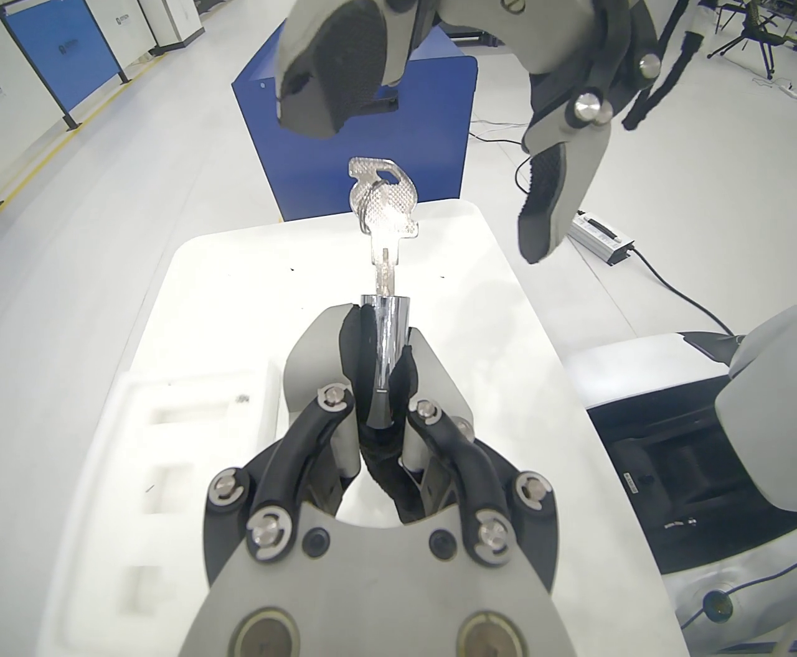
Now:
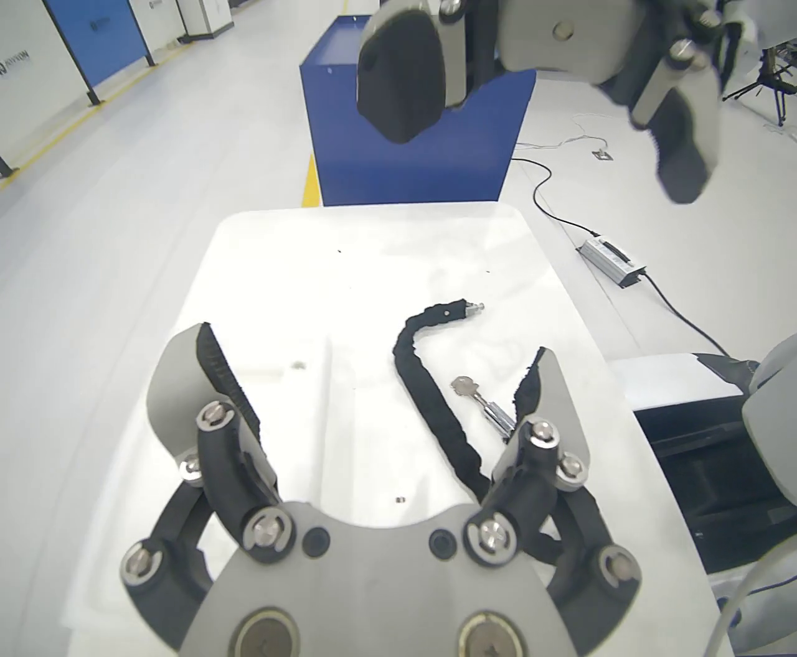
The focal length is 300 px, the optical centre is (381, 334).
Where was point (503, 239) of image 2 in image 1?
[459, 239]
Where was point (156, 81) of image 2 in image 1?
[131, 97]
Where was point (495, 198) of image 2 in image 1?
[456, 194]
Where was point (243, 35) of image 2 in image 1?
[216, 39]
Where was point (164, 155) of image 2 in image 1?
[143, 173]
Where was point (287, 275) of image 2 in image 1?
[240, 300]
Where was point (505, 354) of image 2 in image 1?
[457, 365]
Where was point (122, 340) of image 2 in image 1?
[114, 365]
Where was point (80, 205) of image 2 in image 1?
[65, 233]
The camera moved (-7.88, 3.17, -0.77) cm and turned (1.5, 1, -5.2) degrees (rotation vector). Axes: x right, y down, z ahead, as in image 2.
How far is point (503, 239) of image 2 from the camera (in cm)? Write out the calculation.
Match in image 1: (459, 239)
Lens distortion: small
With the camera's turn undone = (459, 239) rotated by (-1.5, -1, 5.2) degrees = (461, 255)
Shift in x = 461 - 503 = -42 px
Pixels from centre = 461 - 381 = 80 px
Depth = (focal length × move right - pixels from centre × move ahead) / shift = (300 × (-7.88) - 80 × (-0.77)) / (-42) = (-2364 - (-61.6)) / (-42) = -2302.4 / (-42) = 54.8 cm
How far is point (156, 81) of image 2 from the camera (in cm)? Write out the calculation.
Match in image 1: (131, 97)
Lens distortion: too large to triangulate
Estimated depth ≈ 321.6 cm
